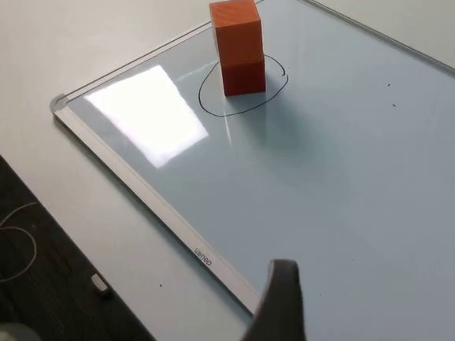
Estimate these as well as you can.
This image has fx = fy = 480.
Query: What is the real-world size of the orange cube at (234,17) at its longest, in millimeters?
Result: 106 mm
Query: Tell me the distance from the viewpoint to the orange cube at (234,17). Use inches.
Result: 20.0 in
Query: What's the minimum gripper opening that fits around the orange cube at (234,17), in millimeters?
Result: 48 mm
